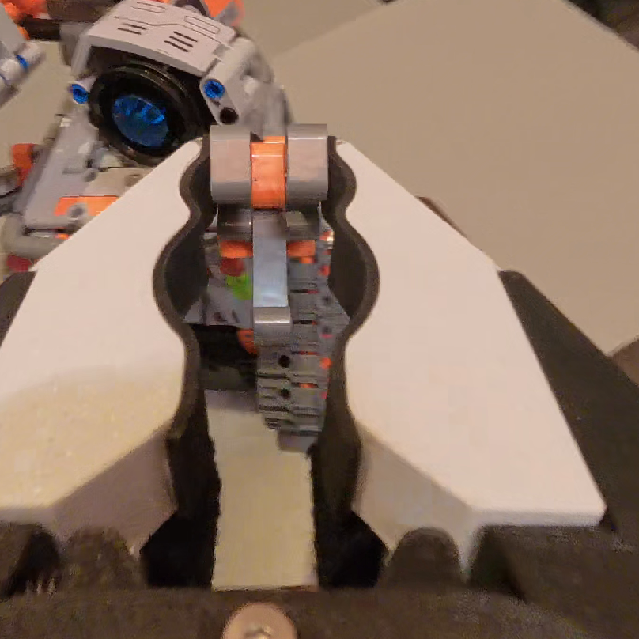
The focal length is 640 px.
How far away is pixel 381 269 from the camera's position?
96 mm

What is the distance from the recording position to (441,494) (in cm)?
7.0

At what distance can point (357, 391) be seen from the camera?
0.079 metres

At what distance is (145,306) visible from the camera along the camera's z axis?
0.086 meters

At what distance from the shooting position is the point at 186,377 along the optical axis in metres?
0.078

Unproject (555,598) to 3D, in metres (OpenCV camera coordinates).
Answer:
(0.020, 0.023, 0.063)

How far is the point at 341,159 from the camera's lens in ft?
0.392

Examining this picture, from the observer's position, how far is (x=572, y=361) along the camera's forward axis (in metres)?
0.085

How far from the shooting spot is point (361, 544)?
0.848ft

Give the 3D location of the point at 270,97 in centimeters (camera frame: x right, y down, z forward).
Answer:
(-1.4, -6.1, 16.3)

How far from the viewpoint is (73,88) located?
162mm
